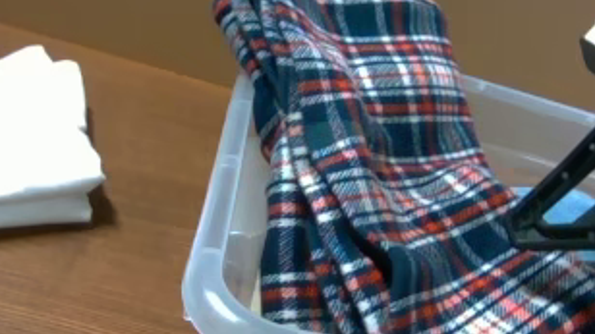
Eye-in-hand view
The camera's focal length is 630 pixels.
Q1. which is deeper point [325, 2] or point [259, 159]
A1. Point [325, 2].

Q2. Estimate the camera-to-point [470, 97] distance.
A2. Approximately 40.0 cm.

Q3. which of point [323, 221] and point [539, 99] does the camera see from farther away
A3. Point [539, 99].

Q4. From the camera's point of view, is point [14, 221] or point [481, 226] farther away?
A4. Point [14, 221].

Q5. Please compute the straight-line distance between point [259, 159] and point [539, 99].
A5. Approximately 23.1 cm.

